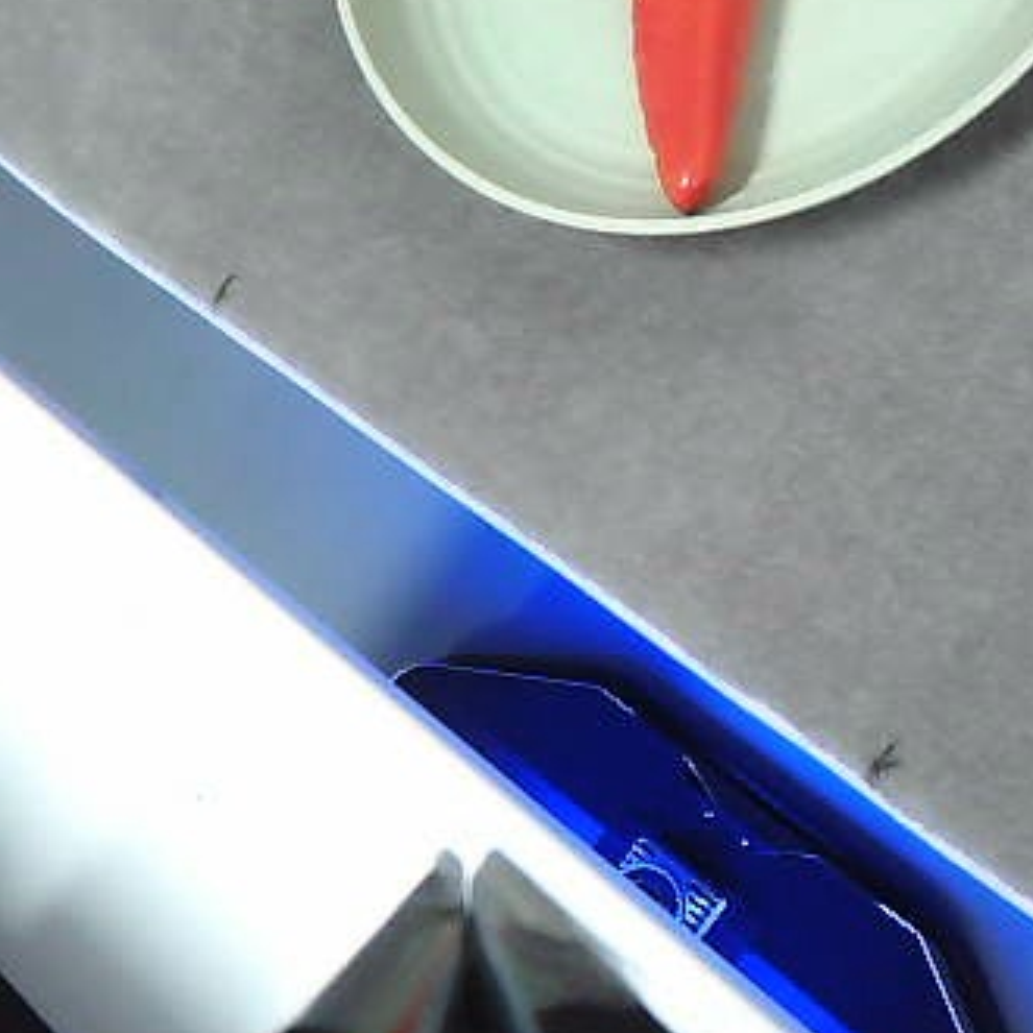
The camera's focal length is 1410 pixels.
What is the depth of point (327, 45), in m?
0.395
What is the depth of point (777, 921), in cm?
90.6
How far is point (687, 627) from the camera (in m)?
0.334
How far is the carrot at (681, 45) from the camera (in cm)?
32.4
